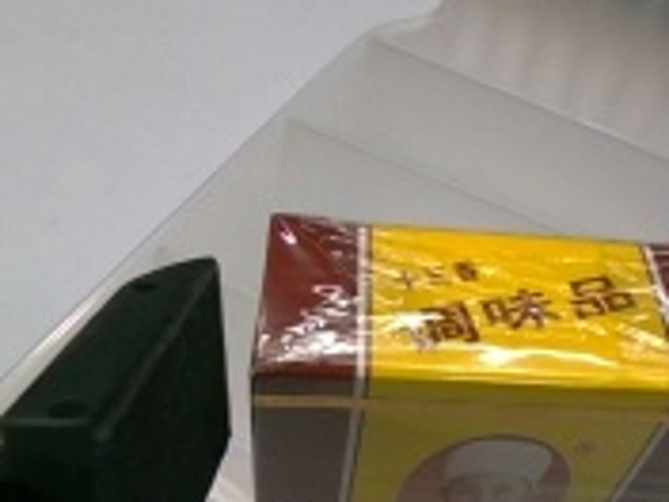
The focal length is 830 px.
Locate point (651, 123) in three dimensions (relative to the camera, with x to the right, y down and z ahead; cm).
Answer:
(10.1, -4.1, 25.4)

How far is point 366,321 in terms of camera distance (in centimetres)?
7.8

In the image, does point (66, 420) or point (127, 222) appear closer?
point (66, 420)

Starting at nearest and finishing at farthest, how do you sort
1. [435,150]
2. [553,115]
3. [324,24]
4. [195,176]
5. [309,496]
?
[309,496], [553,115], [435,150], [195,176], [324,24]

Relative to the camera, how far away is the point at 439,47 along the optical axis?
0.276m

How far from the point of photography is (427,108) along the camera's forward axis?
243 mm

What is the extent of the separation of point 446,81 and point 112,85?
0.460ft

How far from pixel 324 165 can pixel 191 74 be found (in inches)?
5.10

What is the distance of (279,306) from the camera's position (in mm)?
79

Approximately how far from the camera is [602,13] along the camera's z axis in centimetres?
24.2

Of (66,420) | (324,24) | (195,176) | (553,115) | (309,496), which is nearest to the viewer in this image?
(66,420)

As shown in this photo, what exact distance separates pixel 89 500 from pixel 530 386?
38 millimetres

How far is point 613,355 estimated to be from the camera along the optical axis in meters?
0.077

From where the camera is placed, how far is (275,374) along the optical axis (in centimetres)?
7.5

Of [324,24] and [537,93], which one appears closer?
[537,93]

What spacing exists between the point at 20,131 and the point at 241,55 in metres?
0.090

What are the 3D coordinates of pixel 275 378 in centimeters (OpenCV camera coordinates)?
(-0.5, 1.1, 7.5)

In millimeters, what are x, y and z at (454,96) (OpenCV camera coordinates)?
(35, -44, 236)

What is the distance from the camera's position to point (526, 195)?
0.241m

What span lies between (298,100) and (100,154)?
93mm

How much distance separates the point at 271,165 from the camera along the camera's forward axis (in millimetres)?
220

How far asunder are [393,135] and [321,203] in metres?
0.045

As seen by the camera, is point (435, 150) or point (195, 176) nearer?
point (435, 150)
